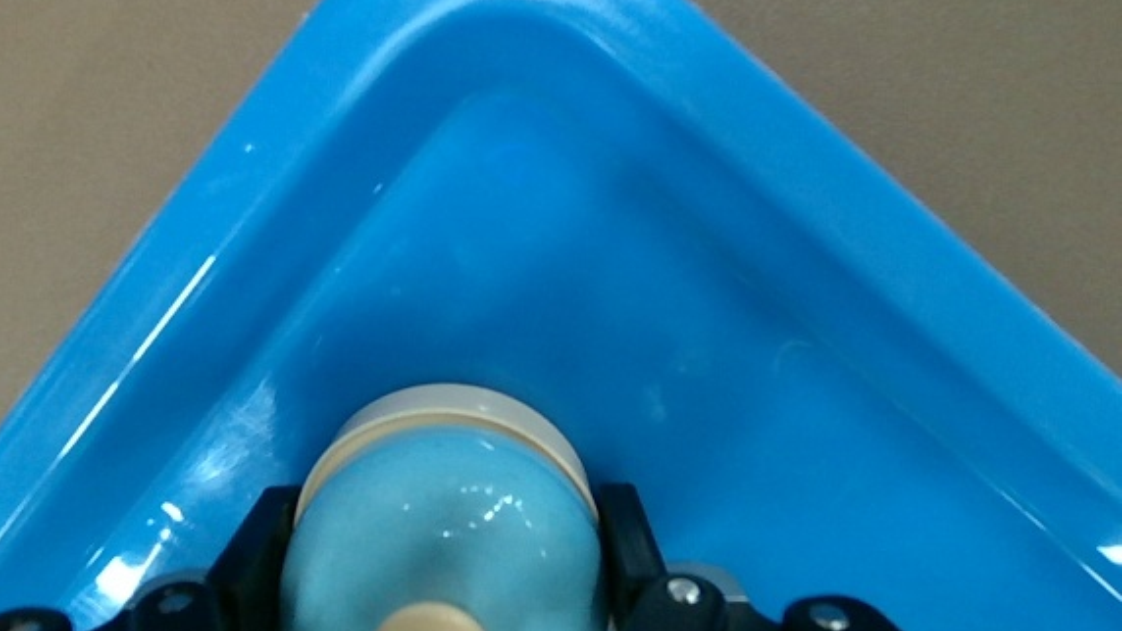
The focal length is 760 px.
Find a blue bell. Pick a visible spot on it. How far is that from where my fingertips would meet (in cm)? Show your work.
Where the fingertips would meet: at (448, 516), depth: about 16.4 cm
Blue bell: at (448, 551), depth: about 12.1 cm
Ahead = object depth - fingertip depth = 12.1 - 16.4 = -4.3 cm
Right of the fingertips: about 0.3 cm
Down from the fingertips: about -1.0 cm
Straight-line distance = sqrt(ahead^2 + right^2 + down^2) = sqrt((-4.3)^2 + 0.3^2 + (-1.0)^2) = 4.4 cm
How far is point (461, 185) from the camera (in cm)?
14.7
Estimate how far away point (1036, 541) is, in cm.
15.3
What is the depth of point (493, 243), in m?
0.149
